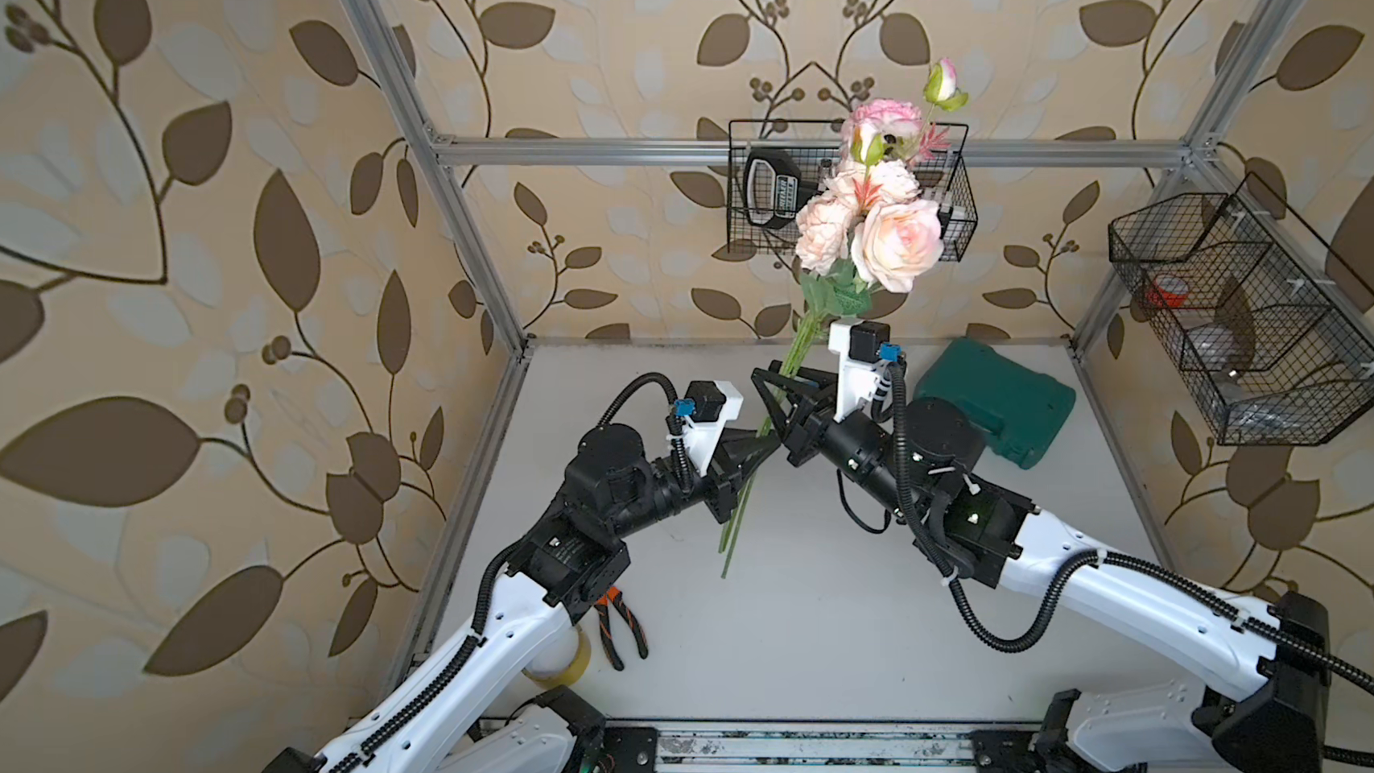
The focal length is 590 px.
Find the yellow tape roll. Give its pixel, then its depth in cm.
(574, 671), 80.5 cm
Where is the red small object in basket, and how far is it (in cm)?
(1153, 293), 83.4 cm
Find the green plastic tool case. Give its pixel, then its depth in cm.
(1039, 407), 105.1 cm
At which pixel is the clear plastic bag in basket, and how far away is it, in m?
(1213, 347), 0.811 m
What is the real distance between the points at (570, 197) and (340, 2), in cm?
36.7
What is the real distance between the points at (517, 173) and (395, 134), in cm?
17.4
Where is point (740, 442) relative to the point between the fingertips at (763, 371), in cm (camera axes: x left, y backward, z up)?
2.4, -0.3, -7.4
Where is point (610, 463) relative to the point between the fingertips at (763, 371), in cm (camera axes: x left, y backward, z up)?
13.0, 11.7, -8.4
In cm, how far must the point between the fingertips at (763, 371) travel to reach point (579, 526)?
23.7
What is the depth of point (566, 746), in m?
0.627
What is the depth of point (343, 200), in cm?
78.0
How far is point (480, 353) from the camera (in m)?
1.155
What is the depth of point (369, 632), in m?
0.813
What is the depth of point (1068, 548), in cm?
47.9
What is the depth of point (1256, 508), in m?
0.836
